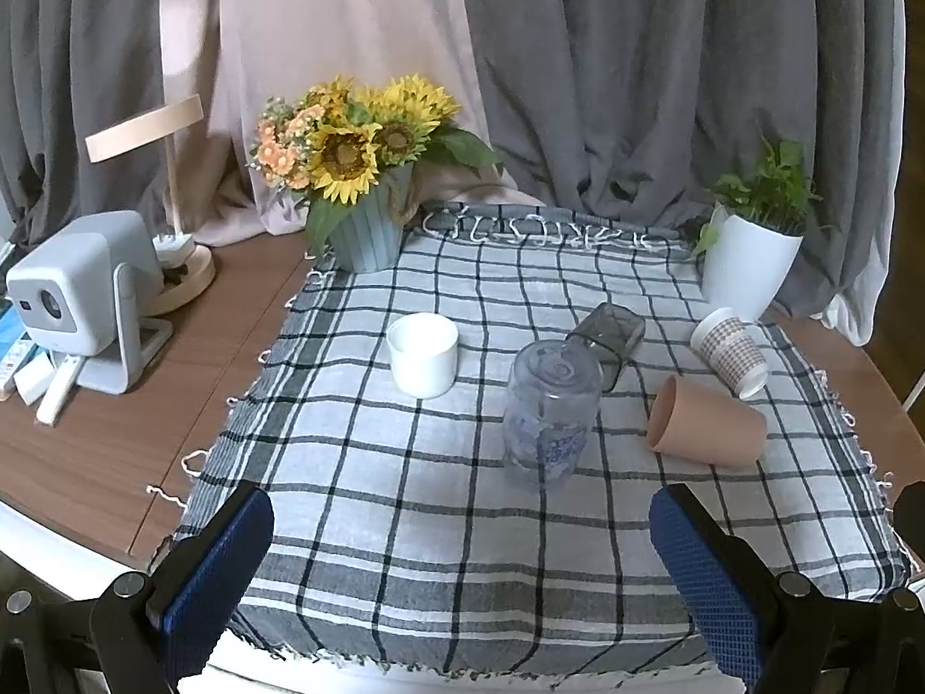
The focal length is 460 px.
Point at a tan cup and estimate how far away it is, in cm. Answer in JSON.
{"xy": [697, 421], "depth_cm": 36.6}
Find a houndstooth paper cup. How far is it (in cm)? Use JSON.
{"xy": [721, 340], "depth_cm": 47.1}
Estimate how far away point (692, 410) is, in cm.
36.7
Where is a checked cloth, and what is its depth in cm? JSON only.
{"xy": [405, 553], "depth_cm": 33.4}
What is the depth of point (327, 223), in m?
0.511
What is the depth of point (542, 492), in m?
0.380
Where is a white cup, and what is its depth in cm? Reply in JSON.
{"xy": [414, 360], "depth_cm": 42.1}
